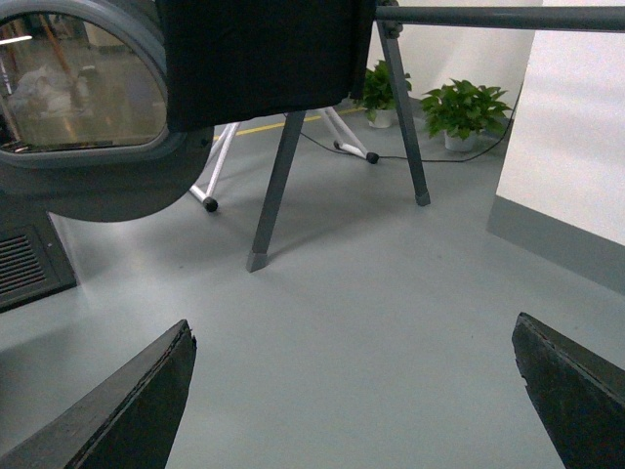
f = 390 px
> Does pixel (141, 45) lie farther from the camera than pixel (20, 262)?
No
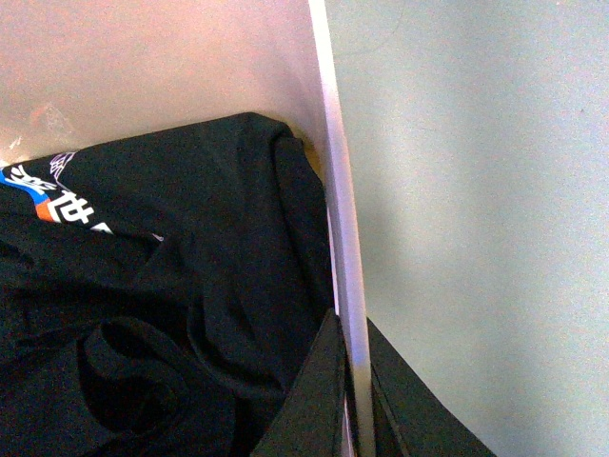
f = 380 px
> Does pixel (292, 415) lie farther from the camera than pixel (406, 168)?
No
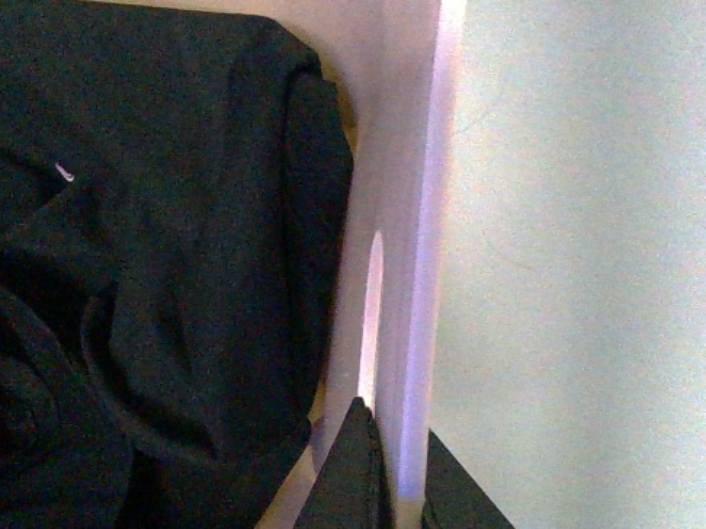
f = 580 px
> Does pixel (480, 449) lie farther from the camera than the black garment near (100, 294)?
Yes
